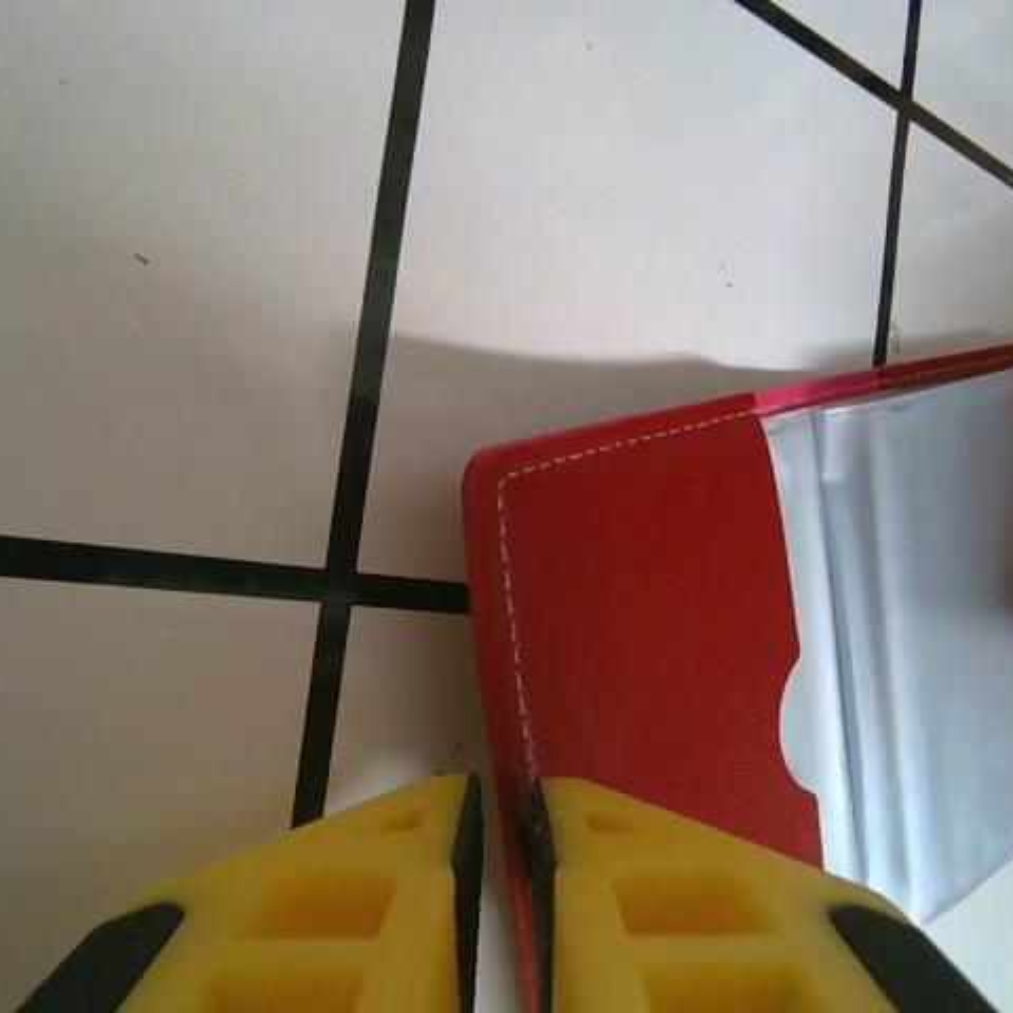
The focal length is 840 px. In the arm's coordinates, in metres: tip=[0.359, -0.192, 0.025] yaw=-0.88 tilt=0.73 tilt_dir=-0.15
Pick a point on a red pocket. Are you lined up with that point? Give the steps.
Red pocket: pixel (657, 613)
Going straight down, the gripper lands at: (497, 810)
Gap right in the image ≈ 0.025 m
Gap up in the image ≈ 0.021 m
Image right, in the arm's axes = (cos(yaw), sin(yaw)) = (cos(-0.88), sin(-0.88)) = (0.637, -0.771)
Image up, in the arm's axes = (-sin(yaw), cos(yaw)) = (0.771, 0.637)
Move = gap right · image right + gap up · image up = 0.025 · (0.637, -0.771) + 0.021 · (0.771, 0.637) = (0.032, -0.006) m
Target = tip + move = (0.359, -0.192) + (0.032, -0.006) = (0.391, -0.198) m
Length of the move = √(0.032² + (-0.006)²) = 0.033 m
Lined up (within 0.02 m)? 0.033 ≥ 0.02, so no
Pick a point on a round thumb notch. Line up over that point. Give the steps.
Round thumb notch: pixel (798, 729)
Going straight down, the gripper lands at: (497, 810)
Gap right in the image ≈ 0.057 m
Gap up in the image ≈ 0.000 m
Image right, in the arm's axes = (cos(yaw), sin(yaw)) = (cos(-0.88), sin(-0.88)) = (0.637, -0.771)
Image up, in the arm's axes = (-sin(yaw), cos(yaw)) = (0.771, 0.637)
Move = gap right · image right + gap up · image up = 0.057 · (0.637, -0.771) + 0.000 · (0.771, 0.637) = (0.036, -0.044) m
Target = tip + move = (0.359, -0.192) + (0.036, -0.044) = (0.395, -0.236) m
Length of the move = √(0.036² + (-0.044)²) = 0.057 m
Already lined up (within 0.02 m)? 0.057 ≥ 0.02, so no
